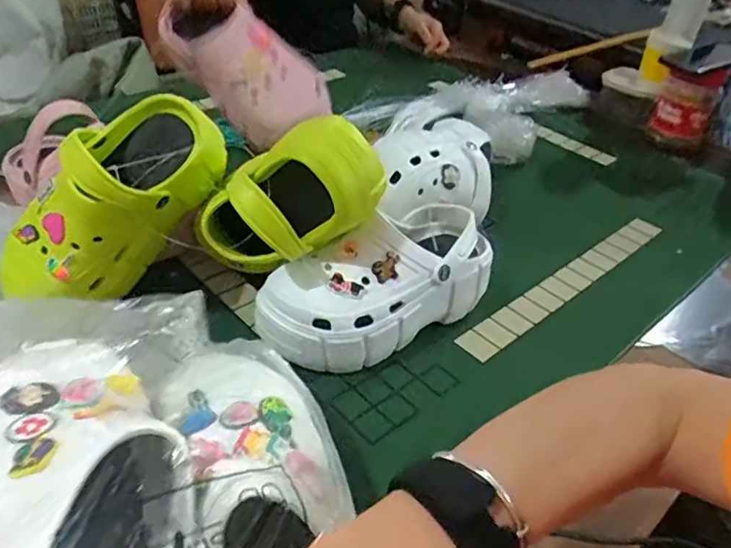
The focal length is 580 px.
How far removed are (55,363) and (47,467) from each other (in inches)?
3.46

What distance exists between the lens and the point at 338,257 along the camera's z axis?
534mm

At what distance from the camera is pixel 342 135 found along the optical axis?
473mm

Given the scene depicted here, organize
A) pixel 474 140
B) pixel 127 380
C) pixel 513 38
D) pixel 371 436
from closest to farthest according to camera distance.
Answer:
pixel 127 380, pixel 371 436, pixel 474 140, pixel 513 38

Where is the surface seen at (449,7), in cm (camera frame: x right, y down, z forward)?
(34.3, -108.2, 235.9)

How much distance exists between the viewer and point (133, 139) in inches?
22.08

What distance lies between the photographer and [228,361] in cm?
40.8

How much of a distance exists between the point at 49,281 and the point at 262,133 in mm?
283

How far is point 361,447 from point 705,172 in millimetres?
942

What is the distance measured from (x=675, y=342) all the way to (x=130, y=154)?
62.4cm

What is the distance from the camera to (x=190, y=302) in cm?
43.4

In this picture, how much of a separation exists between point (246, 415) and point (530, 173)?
0.902 m

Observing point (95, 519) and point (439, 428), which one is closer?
point (95, 519)

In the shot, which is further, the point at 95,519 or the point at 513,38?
the point at 513,38

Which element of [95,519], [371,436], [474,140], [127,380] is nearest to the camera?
[95,519]

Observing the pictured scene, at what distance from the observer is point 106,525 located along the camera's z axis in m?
0.261

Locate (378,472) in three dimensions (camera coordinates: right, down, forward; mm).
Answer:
(10, 158, 456)

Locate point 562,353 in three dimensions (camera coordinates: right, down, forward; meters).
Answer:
(0.301, 0.121, 0.871)

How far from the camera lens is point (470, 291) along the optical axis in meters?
0.607

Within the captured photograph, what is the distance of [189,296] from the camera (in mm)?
437

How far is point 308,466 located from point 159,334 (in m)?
0.138

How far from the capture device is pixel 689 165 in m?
1.065

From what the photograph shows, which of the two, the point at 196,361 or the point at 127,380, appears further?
the point at 196,361
